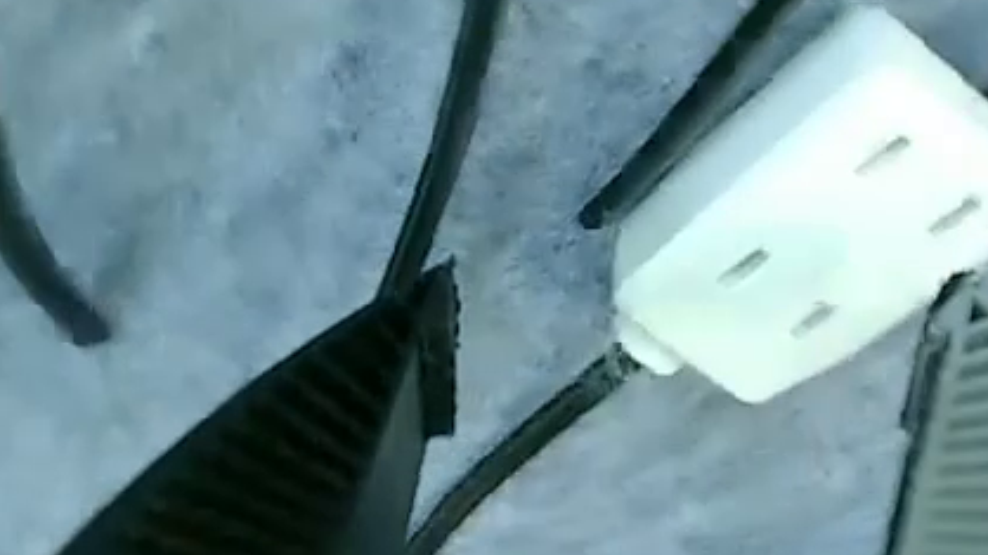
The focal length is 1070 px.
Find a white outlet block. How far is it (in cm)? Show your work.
Position in the image: (830, 204)
Opposite edges: (721, 126), (897, 324)
Apparent span = √((897 − 721)² + (324 − 126)²) = 265 px
Physical span ≈ 3.7 cm
Depth = focal length × physical span / apparent span = 1070 × 3.7 / 265 = 14.9 cm
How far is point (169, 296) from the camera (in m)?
0.153
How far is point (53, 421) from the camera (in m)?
0.162
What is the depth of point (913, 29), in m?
0.146
